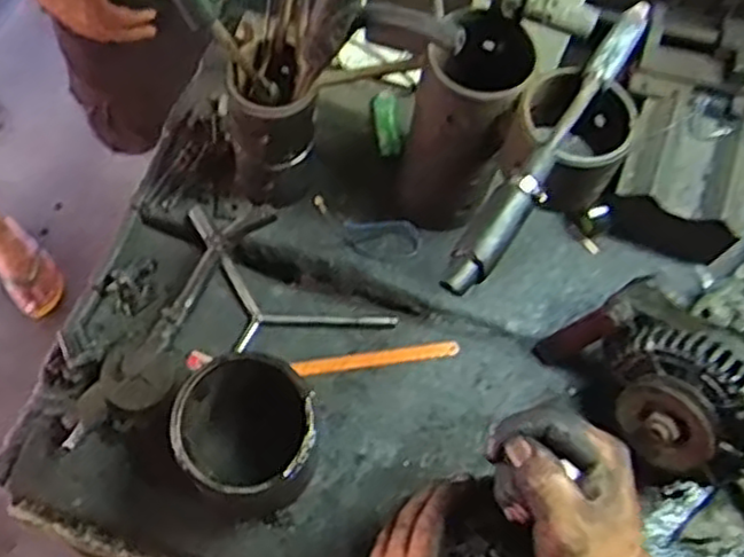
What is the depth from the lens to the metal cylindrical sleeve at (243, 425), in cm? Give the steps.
Edge pixels: (244, 353), (244, 518)
Real span across the view ≈ 13.8 cm
Span in pixels = 518 - 353 = 165 px
Focal length ≈ 780 px
Distance = focal length * real span / span in pixels = 780 * 13.8 / 165 = 65.2 cm
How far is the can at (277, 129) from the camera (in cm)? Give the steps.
Edge pixels: (229, 64), (289, 205)
Real span across the view ≈ 14.3 cm
Span in pixels = sqrt((289 - 229)^2 + (205 - 64)^2) = 153 px
Distance = focal length * real span / span in pixels = 780 * 14.3 / 153 = 72.9 cm
